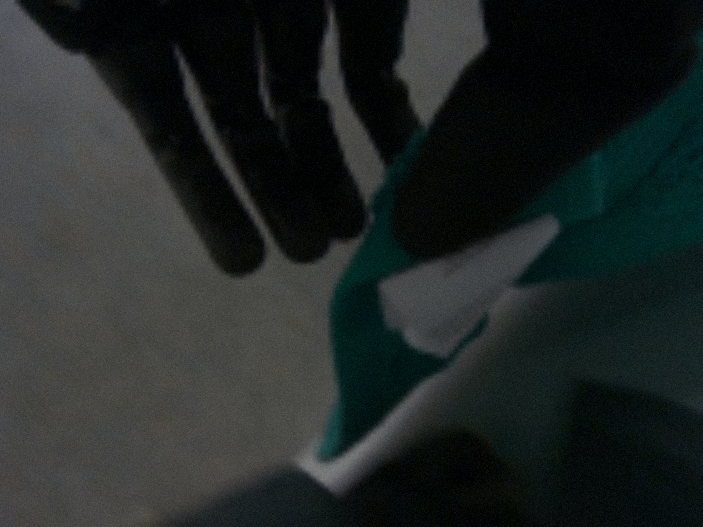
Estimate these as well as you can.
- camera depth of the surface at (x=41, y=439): 49 cm
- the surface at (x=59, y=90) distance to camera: 54 cm
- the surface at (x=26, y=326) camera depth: 50 cm
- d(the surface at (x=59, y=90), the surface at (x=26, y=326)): 30 cm
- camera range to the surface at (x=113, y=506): 50 cm
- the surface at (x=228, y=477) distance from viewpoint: 54 cm
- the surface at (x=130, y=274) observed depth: 54 cm
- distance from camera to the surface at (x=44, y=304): 51 cm
